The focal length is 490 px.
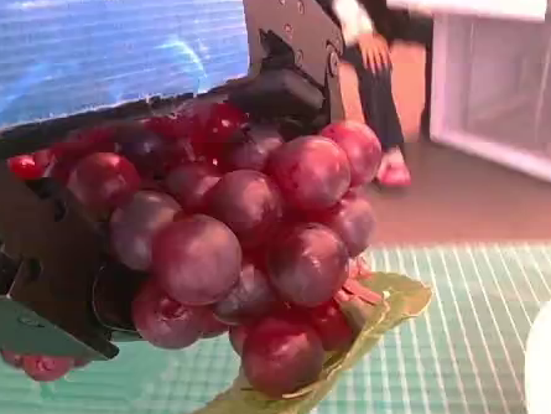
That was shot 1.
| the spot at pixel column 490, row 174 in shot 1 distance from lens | 1.62 m |
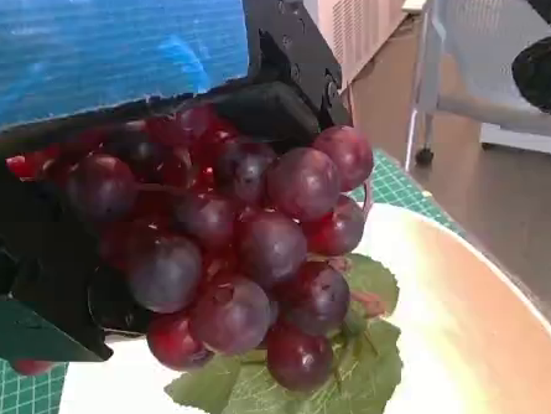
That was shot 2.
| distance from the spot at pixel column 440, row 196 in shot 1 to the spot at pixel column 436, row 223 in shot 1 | 0.15 m |
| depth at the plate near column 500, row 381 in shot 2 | 0.26 m |
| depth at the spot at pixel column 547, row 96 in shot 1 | 1.44 m |
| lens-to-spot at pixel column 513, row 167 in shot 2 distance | 1.75 m |
